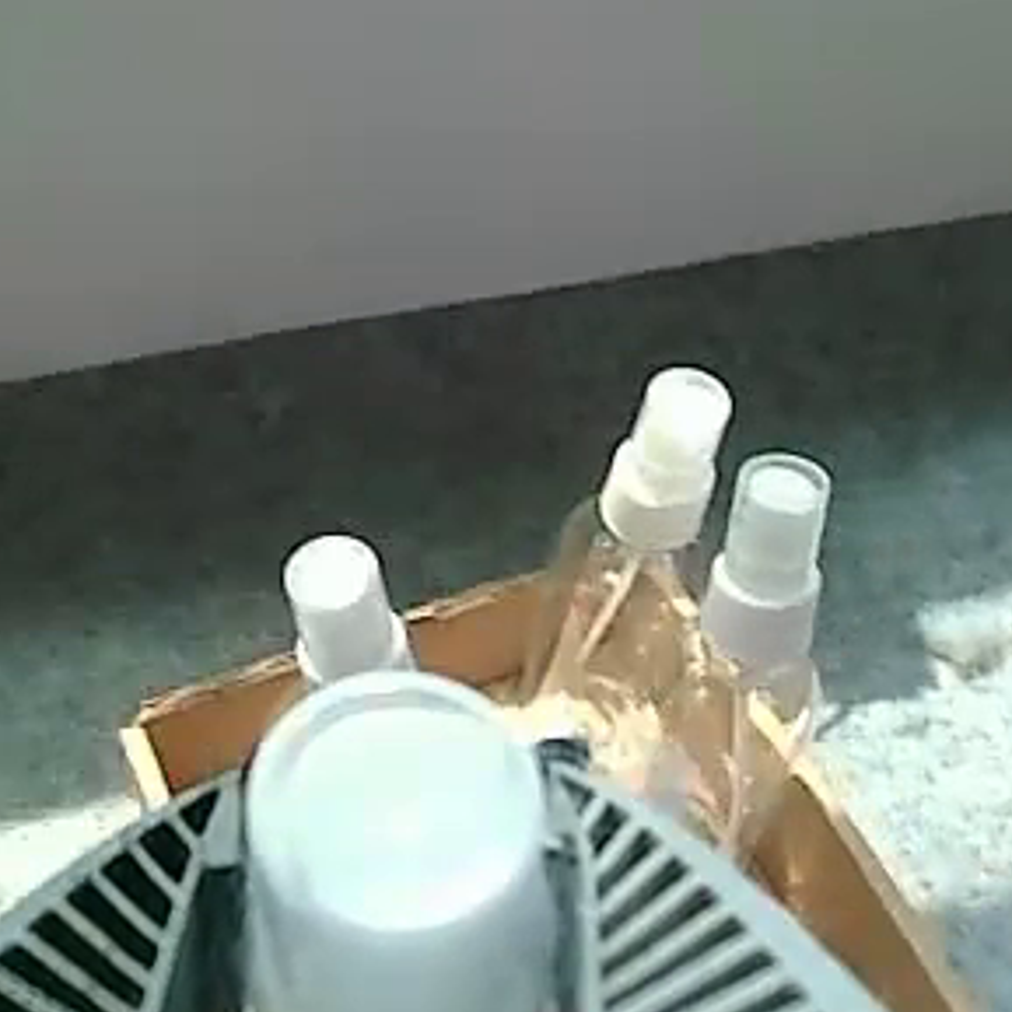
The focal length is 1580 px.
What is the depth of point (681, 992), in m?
0.10
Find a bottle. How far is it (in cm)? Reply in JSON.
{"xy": [751, 698], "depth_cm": 37.0}
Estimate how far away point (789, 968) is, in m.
0.10
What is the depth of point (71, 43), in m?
0.42
